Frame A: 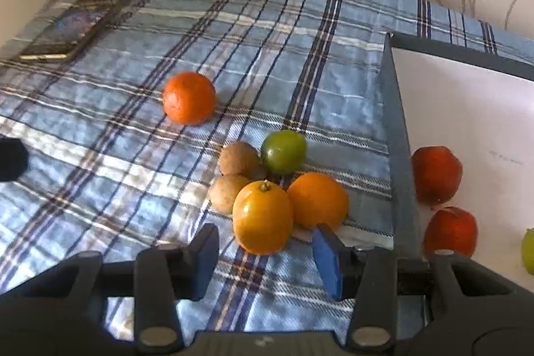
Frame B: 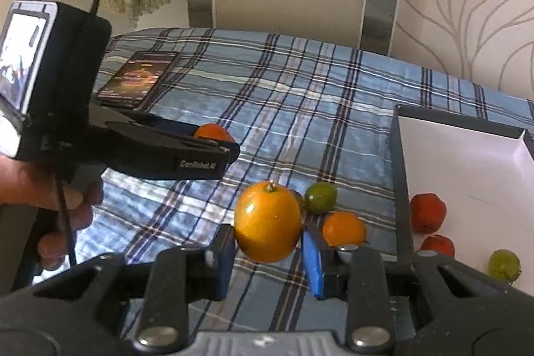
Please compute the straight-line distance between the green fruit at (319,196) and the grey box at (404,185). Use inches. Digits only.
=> 2.8
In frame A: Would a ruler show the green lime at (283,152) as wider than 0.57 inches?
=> yes
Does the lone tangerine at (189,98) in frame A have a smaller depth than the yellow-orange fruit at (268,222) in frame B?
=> no
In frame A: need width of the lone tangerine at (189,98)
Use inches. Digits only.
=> 1.5
